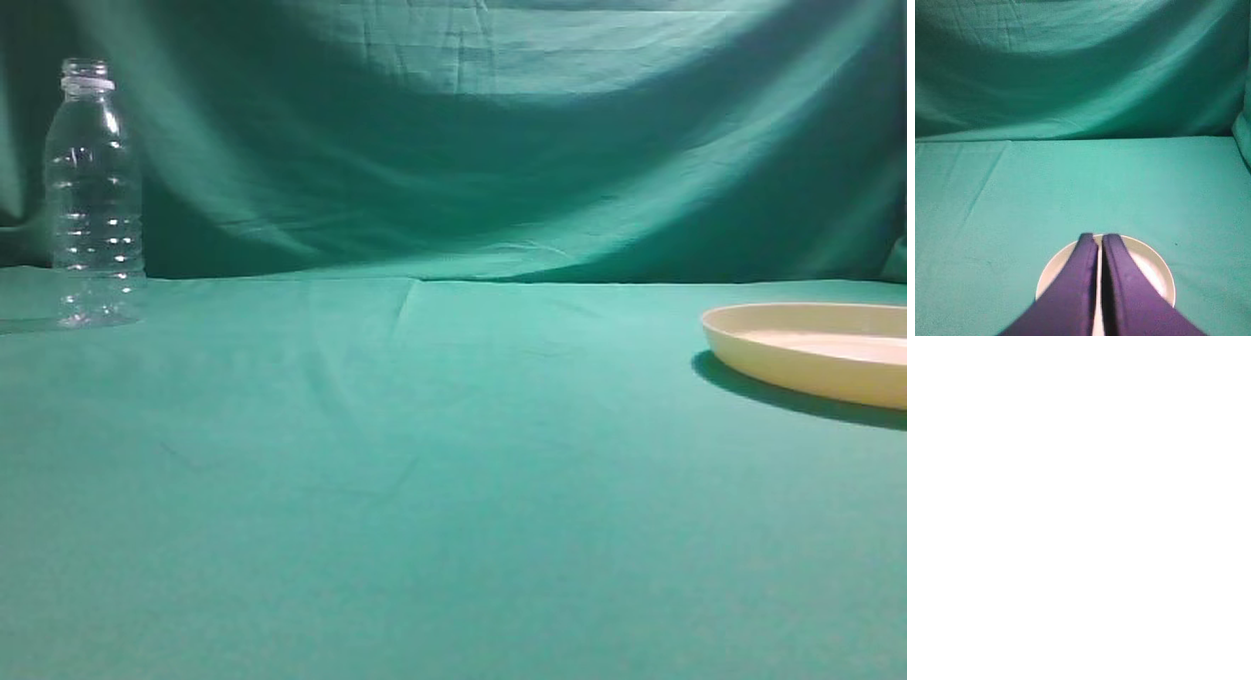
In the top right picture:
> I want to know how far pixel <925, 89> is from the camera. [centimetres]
82.2 centimetres
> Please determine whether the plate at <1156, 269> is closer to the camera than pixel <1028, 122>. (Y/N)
Y
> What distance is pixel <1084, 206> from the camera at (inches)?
25.0 inches
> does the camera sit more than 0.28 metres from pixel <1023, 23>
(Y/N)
Y
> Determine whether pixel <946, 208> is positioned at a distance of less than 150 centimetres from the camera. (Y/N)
Y
